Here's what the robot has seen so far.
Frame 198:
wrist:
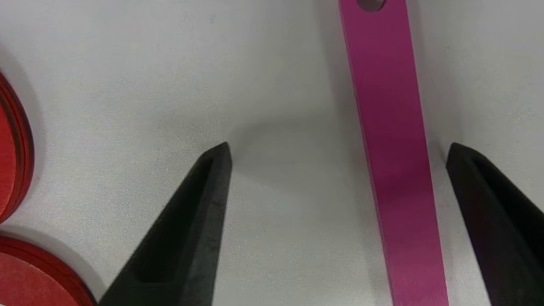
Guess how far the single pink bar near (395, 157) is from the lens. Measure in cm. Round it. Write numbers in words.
Twelve centimetres
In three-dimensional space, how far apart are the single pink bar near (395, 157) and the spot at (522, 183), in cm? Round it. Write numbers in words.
Five centimetres
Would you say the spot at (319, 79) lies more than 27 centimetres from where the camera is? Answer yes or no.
No
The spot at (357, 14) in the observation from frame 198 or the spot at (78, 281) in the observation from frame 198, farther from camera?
The spot at (78, 281) in the observation from frame 198
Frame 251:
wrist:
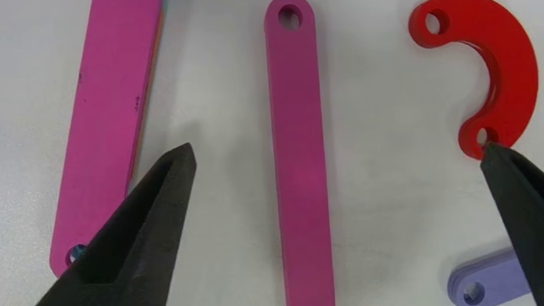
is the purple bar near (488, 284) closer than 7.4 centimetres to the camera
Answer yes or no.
No
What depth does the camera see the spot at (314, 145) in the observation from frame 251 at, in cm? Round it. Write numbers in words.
Fifteen centimetres
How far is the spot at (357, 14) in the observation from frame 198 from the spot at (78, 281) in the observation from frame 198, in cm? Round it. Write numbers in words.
Thirteen centimetres
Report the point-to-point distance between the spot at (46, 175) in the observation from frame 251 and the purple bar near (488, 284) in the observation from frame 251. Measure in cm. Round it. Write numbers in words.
Seventeen centimetres
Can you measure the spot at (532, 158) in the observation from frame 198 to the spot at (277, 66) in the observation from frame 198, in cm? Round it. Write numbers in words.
Nine centimetres
